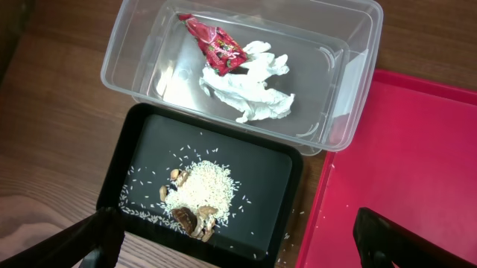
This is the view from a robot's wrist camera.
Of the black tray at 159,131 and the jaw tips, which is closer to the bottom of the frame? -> The jaw tips are closer to the bottom edge than the black tray at 159,131.
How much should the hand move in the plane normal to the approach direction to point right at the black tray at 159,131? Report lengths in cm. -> It's 12.8 cm left and 9.6 cm down.
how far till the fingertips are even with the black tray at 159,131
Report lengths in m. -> About 0.284 m, forward only.
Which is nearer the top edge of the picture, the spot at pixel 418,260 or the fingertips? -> The fingertips are closer to the top edge than the spot at pixel 418,260.
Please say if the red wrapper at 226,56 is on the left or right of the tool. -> That's left.
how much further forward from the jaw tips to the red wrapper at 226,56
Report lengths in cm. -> Roughly 30.8 cm.
